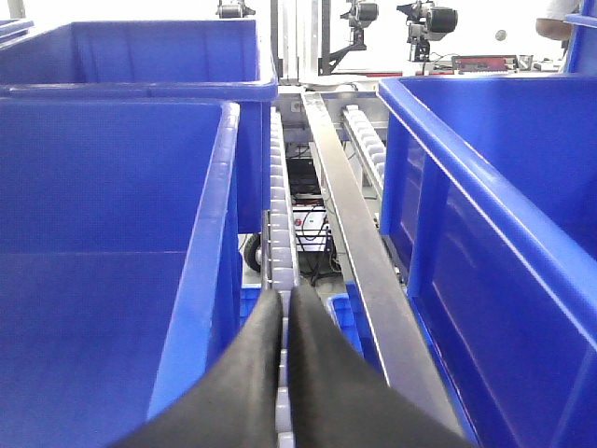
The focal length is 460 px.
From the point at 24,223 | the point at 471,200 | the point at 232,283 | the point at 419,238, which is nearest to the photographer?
the point at 471,200

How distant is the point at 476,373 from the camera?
295mm

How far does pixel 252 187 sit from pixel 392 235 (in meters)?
0.155

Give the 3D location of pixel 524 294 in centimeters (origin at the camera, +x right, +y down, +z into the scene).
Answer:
(12.3, 4.7, 23.8)

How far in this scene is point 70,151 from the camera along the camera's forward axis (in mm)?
414

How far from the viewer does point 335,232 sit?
467 millimetres

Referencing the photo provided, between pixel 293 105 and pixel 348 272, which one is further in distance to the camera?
pixel 293 105

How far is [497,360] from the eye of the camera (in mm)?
269

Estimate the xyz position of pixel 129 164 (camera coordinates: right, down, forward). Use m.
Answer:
(-0.143, -0.036, 0.421)

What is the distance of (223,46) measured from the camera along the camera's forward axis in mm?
845

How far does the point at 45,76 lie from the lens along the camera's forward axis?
2.257 ft

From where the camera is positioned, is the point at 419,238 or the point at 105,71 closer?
the point at 419,238

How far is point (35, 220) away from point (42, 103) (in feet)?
0.385

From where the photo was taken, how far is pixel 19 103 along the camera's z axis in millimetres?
394

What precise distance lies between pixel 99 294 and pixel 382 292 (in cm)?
24.8

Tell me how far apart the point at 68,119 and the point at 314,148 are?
14.72 inches

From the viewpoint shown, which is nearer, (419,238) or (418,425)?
(418,425)

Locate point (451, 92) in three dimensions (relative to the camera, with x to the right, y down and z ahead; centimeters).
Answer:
(15.9, -10.6, 44.0)

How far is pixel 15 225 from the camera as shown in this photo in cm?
44.5

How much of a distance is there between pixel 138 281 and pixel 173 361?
0.955ft

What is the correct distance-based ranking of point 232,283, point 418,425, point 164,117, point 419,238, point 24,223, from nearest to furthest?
point 418,425
point 232,283
point 419,238
point 164,117
point 24,223

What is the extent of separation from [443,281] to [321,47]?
6.470ft

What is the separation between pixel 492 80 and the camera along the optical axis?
0.439 m
